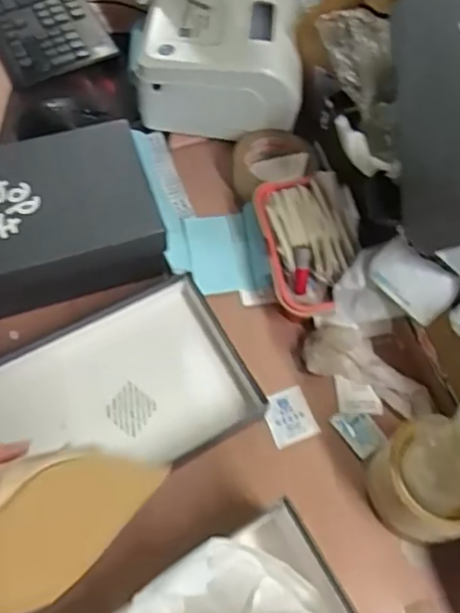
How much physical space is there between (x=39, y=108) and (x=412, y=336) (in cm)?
52.0

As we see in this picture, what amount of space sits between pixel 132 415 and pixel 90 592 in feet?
0.48

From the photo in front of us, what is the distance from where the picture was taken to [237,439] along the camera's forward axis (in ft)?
1.97

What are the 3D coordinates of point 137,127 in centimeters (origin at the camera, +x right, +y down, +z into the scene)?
(-11.9, -23.3, 75.0)

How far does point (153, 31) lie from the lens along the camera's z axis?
2.160ft

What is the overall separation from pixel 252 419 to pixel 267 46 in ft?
1.35

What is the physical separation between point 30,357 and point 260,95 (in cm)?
38.5

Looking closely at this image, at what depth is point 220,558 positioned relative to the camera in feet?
1.58

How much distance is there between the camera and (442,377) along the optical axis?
610 mm

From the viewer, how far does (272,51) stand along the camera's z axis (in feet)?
2.19

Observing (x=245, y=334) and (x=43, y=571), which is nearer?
(x=43, y=571)

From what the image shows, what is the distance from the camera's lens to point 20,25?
786 mm

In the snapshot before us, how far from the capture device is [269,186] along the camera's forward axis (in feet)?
2.23

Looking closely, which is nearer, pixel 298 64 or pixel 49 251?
pixel 49 251

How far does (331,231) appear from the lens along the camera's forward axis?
0.62 m

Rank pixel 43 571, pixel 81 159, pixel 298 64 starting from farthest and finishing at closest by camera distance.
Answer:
pixel 298 64, pixel 81 159, pixel 43 571

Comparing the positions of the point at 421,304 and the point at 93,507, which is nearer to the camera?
the point at 93,507

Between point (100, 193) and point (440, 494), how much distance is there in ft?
1.34

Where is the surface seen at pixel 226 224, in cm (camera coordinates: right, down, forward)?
(-0.5, -10.0, 70.5)

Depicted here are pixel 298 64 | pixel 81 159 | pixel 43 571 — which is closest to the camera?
pixel 43 571

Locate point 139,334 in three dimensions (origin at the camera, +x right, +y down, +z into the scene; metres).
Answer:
(-0.092, 0.025, 0.625)

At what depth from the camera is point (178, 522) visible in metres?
0.57

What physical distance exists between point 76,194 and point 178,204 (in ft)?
0.48
